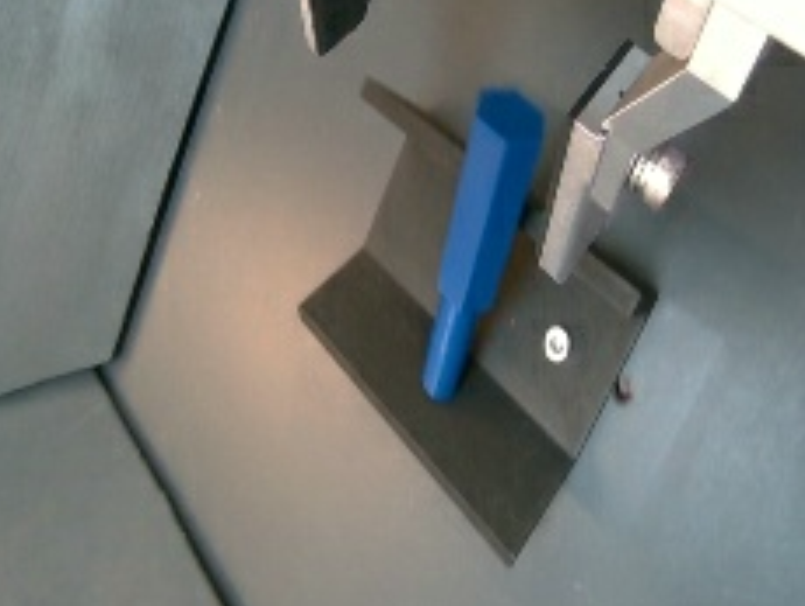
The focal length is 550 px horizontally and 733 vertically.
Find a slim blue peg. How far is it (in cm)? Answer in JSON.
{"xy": [509, 131], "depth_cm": 15.2}
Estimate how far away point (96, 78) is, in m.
0.33
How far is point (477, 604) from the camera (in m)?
0.23
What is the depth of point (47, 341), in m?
0.36
